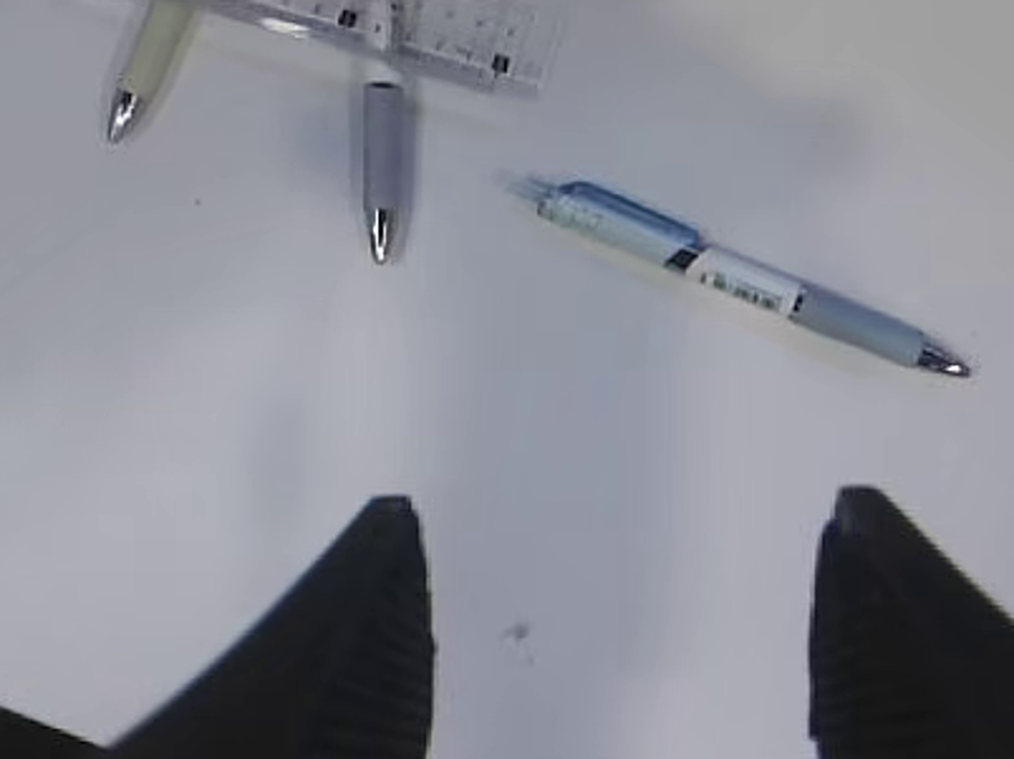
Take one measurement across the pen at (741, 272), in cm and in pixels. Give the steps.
Real span ≈ 14.8 cm
Endpoints: (518, 179), (969, 368)
Apparent span = √((969 − 518)² + (368 − 179)²) = 489 px
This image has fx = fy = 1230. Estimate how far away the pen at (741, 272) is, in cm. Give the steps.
Depth = focal length × real span / apparent span = 1230 × 14.8 / 489 = 37.2 cm
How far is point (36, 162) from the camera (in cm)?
39.1
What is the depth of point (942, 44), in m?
0.389
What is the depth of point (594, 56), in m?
0.392
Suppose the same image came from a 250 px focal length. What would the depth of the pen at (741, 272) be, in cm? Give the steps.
Depth = focal length × real span / apparent span = 250 × 14.8 / 489 = 7.6 cm
